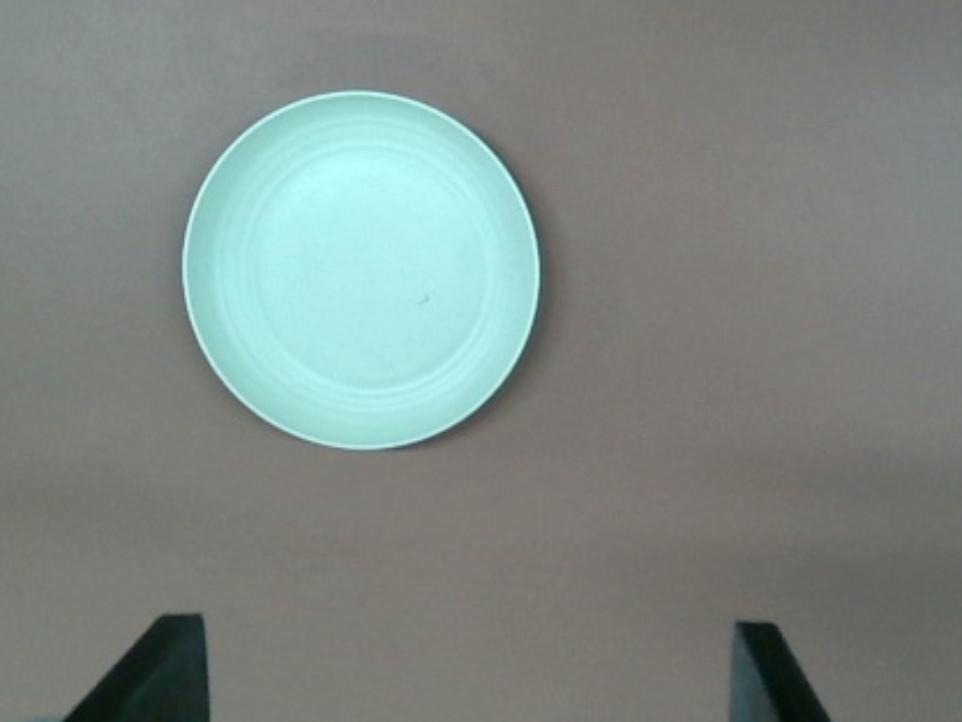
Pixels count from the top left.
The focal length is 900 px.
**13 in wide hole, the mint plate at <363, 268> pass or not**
yes

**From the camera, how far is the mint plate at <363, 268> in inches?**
22.9 in

